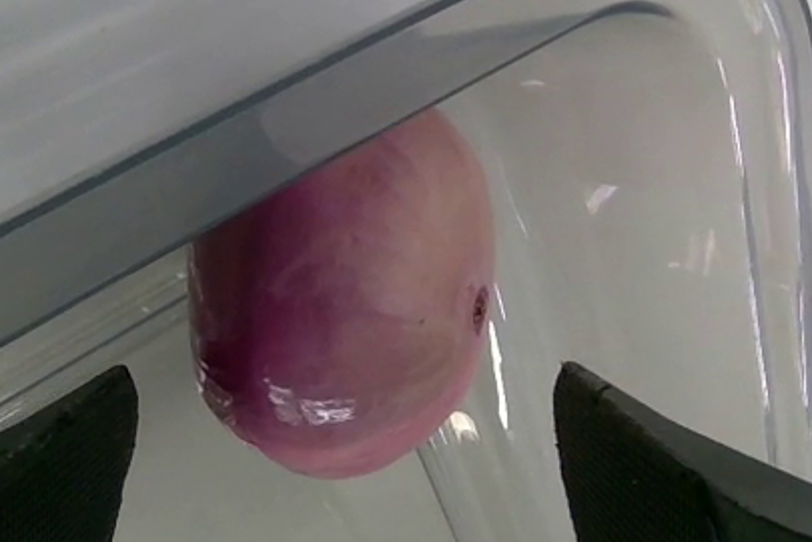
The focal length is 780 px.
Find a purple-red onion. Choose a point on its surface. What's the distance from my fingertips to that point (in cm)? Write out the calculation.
Where the fingertips would meet: pixel (335, 371), depth ≈ 14.9 cm
Purple-red onion: pixel (345, 306), depth ≈ 13.1 cm
Forward = object depth - fingertip depth = 13.1 - 14.9 = -1.8 cm
Right of the fingertips ≈ 0.2 cm
Down from the fingertips ≈ -1.3 cm
Straight-line distance = sqrt(forward^2 + right^2 + down^2) = sqrt((-1.8)^2 + 0.2^2 + (-1.3)^2) = 2.2 cm
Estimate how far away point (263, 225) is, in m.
0.133
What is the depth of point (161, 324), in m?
0.188
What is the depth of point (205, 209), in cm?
10.0
